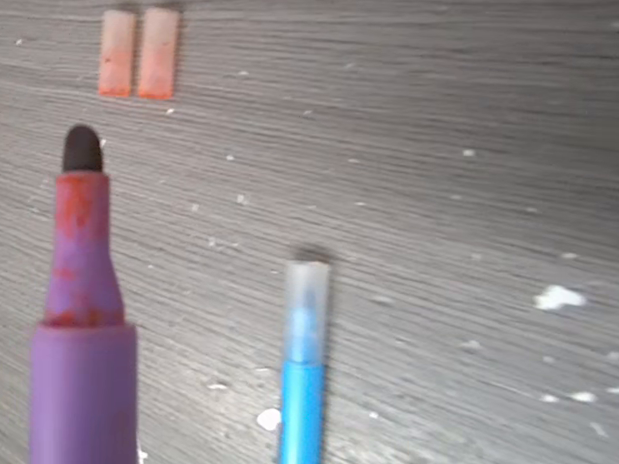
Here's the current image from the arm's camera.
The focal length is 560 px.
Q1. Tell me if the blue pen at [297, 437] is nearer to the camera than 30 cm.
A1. yes

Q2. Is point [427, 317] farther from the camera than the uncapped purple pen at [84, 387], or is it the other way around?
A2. point [427, 317]

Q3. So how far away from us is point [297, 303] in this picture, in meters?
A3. approx. 0.231 m

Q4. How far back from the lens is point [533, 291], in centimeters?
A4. approx. 22.2 cm

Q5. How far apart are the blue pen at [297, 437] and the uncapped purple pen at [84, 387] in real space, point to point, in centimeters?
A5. approx. 17.4 cm

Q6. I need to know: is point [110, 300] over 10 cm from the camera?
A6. no

